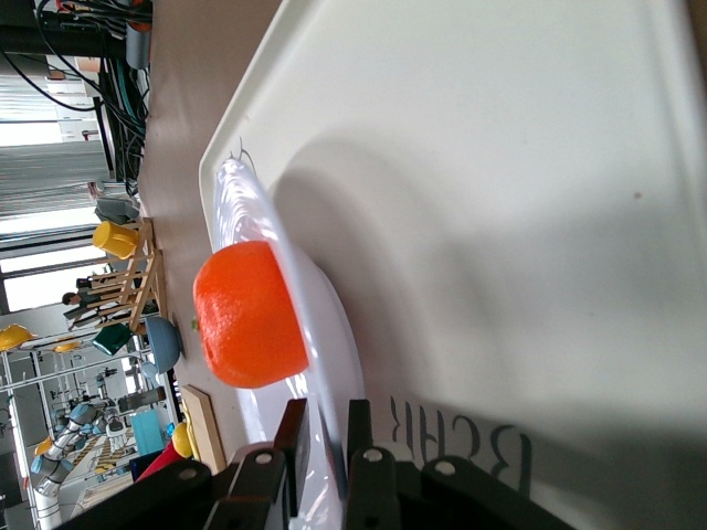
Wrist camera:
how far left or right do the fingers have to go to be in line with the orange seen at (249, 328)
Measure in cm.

The horizontal offset in the image from the tool tip to the orange seen at (249, 328) is 3.4 cm to the left.

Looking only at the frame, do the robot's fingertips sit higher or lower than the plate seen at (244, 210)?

In the frame, the robot's fingertips appear lower than the plate seen at (244, 210).

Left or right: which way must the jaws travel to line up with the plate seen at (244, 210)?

The lateral correction needed for the plate seen at (244, 210) is to the left.

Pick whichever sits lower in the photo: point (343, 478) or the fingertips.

Point (343, 478) is lower in the photo.

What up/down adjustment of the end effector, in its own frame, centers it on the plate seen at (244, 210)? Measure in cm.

The gripper's vertical error to the plate seen at (244, 210), expressed in its own frame, is 8.2 cm up.

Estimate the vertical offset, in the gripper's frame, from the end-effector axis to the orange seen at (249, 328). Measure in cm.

The TCP, moving up or down in gripper coordinates to center on the orange seen at (249, 328), needs to go 3.1 cm up.

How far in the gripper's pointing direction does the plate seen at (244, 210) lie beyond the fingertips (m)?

The remaining forward travel before the fingers are even with the plate seen at (244, 210) is 0.072 m.

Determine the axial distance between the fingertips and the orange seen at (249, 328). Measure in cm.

The along-axis distance from the fingertips to the orange seen at (249, 328) works out to 2.2 cm.

